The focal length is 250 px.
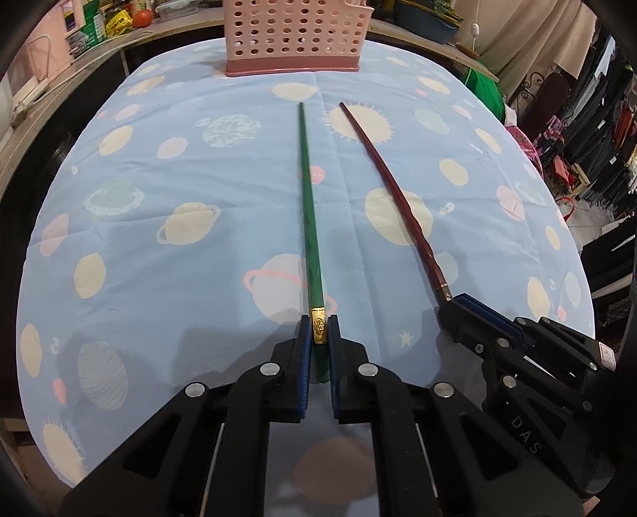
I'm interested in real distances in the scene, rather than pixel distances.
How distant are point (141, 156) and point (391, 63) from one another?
406 mm

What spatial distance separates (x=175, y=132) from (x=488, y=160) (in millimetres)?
340

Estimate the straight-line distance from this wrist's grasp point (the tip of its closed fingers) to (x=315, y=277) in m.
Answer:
0.025

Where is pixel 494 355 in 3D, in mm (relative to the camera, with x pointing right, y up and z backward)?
(83, -47, -88)

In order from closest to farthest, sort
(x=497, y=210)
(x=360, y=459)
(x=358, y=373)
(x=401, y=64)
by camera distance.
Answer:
(x=358, y=373), (x=360, y=459), (x=497, y=210), (x=401, y=64)

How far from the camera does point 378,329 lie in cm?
13.3

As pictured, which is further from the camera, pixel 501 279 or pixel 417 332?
pixel 501 279

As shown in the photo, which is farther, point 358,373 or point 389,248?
point 389,248

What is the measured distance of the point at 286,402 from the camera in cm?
6.8

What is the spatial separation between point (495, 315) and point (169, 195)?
229 millimetres

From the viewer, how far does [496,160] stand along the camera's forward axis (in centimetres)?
23.0

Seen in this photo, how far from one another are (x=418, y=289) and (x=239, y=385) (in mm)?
120

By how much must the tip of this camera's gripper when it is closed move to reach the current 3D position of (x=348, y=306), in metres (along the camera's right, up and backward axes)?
(0.016, 0.007, -0.006)

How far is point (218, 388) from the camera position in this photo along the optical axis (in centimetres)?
7.1

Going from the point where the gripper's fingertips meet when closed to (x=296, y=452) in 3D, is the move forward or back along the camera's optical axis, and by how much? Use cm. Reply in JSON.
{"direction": "back", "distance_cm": 3.1}

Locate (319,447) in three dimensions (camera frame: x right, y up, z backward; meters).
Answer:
(0.000, -0.101, -0.102)

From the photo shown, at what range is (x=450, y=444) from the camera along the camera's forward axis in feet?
0.143

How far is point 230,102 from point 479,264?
277 millimetres

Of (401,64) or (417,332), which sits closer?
(417,332)

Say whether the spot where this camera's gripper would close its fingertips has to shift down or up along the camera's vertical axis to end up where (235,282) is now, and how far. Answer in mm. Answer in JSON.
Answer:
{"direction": "up", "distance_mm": 21}

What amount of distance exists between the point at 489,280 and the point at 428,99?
0.261 m

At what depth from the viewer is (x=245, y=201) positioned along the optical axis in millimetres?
156

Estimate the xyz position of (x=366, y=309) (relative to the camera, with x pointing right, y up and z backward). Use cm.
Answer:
(2.7, -3.0, -13.7)

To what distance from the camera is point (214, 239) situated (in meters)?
0.142

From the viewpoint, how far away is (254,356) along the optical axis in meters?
0.119

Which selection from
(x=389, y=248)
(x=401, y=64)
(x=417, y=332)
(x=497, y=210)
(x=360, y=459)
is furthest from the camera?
(x=401, y=64)

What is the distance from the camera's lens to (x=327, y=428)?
107mm
